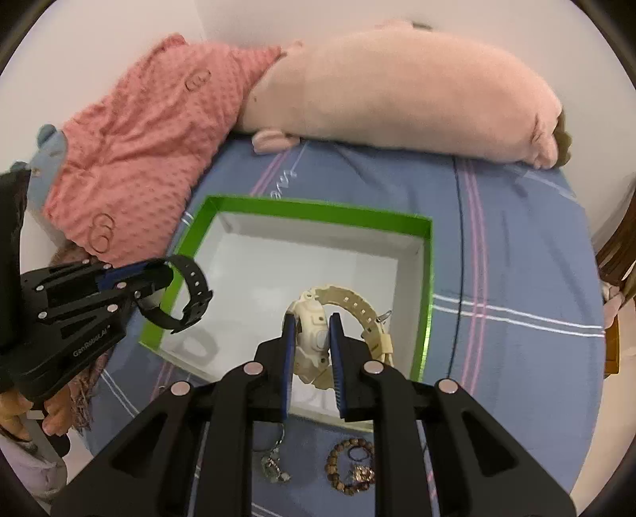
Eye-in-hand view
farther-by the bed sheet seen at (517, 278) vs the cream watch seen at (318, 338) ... 127 mm
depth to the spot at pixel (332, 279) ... 293 mm
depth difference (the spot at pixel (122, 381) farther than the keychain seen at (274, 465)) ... 65 mm
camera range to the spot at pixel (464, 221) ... 305 mm
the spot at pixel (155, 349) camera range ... 209 mm
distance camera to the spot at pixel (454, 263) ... 279 mm
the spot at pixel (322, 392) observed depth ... 231 mm
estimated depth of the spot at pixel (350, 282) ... 288 mm
